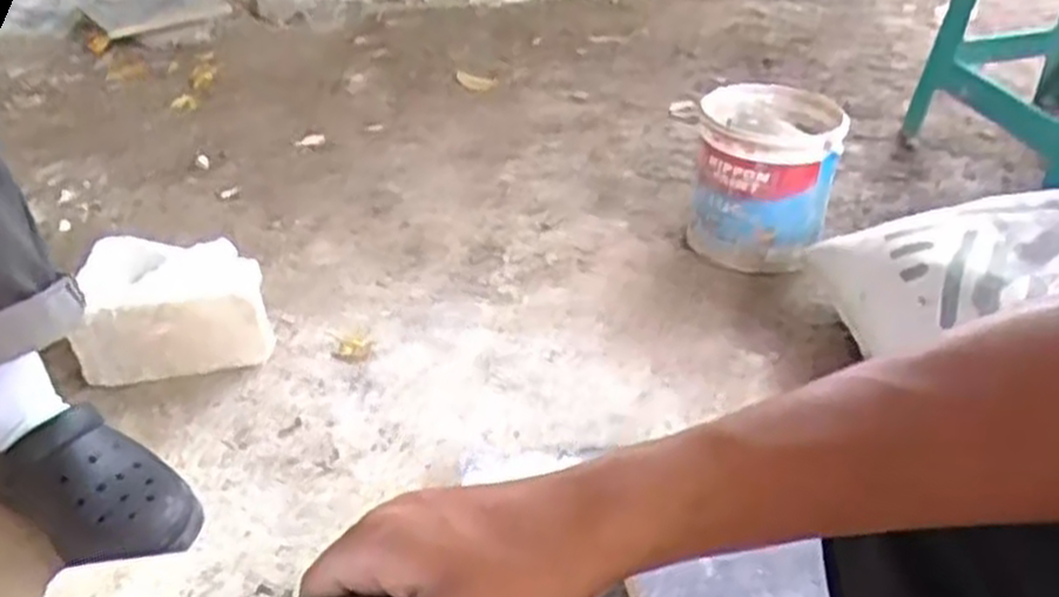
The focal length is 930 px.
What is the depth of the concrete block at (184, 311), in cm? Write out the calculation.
Opposite edges: (67, 337), (276, 337)
Physical span ~ 23.8 cm
Apparent span = 276 - 67 = 209 px
Distance = focal length * physical span / apparent span = 930 * 23.8 / 209 = 105.9 cm
